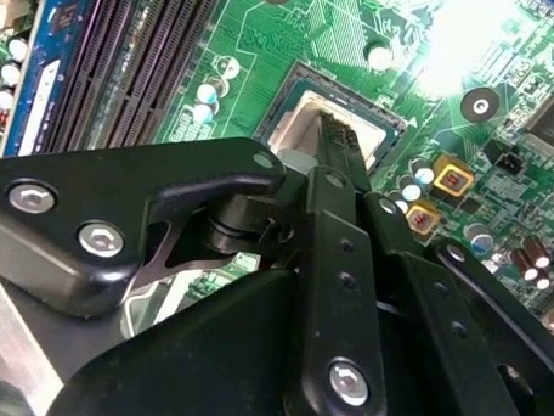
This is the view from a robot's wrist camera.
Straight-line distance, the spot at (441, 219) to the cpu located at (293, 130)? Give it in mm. 67
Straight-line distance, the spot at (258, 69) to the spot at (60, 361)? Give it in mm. 109
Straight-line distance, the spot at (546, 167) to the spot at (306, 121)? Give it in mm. 86
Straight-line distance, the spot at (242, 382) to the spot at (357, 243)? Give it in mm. 41
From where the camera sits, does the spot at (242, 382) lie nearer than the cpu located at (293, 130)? yes
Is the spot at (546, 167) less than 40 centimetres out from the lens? yes
